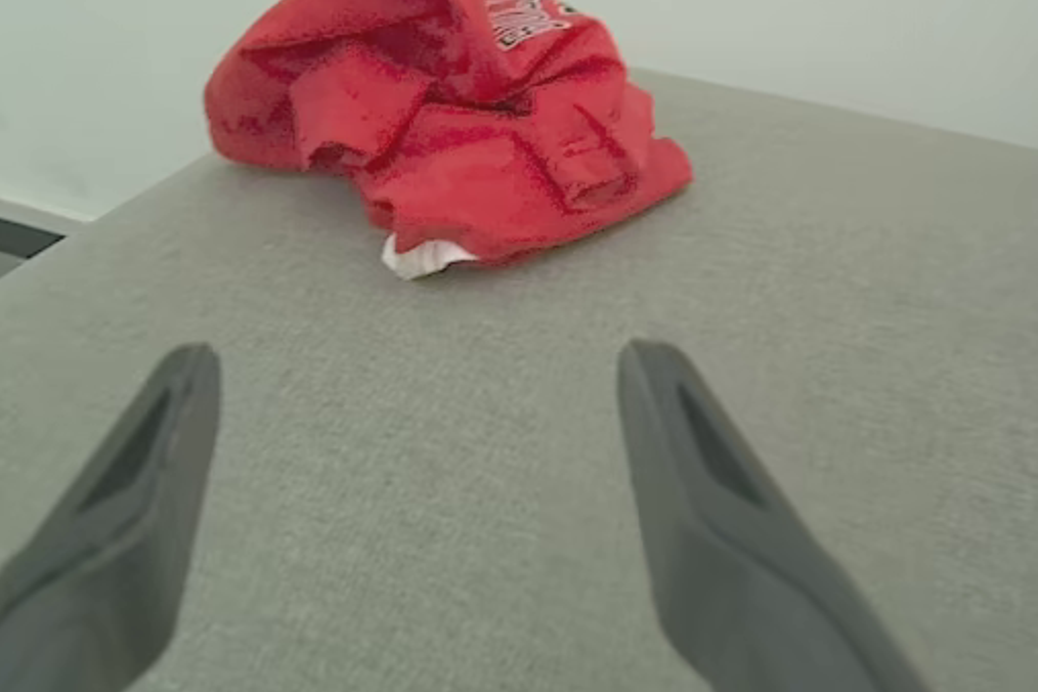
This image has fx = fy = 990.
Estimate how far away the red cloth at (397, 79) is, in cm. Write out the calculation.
Actual size ≈ 15.2 cm
Opposite edges: (281, 1), (611, 223)
Apparent size = √((611 - 281)² + (223 - 1)²) = 398 px
Distance = focal length · actual size / apparent size = 990 · 15.2 / 398 = 37.8 cm
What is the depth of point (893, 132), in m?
0.505
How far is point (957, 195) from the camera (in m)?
0.431
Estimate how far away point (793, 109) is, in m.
0.542
